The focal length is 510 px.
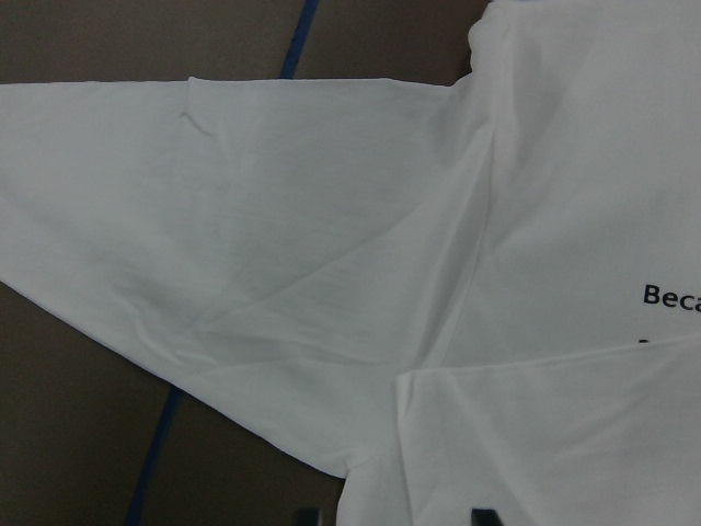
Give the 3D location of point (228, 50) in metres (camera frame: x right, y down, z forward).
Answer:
(-0.084, -0.144, 0.345)

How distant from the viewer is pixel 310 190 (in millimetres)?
295

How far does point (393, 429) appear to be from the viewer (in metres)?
0.242

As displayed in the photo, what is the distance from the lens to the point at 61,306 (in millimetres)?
329

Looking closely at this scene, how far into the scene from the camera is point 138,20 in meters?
0.382

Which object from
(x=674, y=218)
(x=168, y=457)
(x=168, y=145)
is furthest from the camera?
(x=168, y=145)

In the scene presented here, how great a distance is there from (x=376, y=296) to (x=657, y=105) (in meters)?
0.166

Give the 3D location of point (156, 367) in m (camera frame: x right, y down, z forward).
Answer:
(-0.114, 0.062, 0.296)

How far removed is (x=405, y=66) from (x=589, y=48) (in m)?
0.099

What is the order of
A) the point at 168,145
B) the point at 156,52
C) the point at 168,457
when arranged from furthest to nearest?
the point at 156,52
the point at 168,145
the point at 168,457

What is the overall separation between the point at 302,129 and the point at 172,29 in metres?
0.147

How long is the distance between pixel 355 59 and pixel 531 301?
0.592 ft

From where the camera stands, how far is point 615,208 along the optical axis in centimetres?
23.8

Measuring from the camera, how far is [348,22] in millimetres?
320

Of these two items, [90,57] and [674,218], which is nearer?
[674,218]

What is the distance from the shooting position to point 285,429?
0.855ft

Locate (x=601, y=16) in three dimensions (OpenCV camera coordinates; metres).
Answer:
(0.132, -0.129, 0.267)

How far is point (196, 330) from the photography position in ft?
0.964

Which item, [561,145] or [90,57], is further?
[90,57]

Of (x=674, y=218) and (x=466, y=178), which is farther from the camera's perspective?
(x=466, y=178)

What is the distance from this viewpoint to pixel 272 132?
31.5 centimetres

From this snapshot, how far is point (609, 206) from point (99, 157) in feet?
1.064

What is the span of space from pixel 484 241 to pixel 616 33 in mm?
130
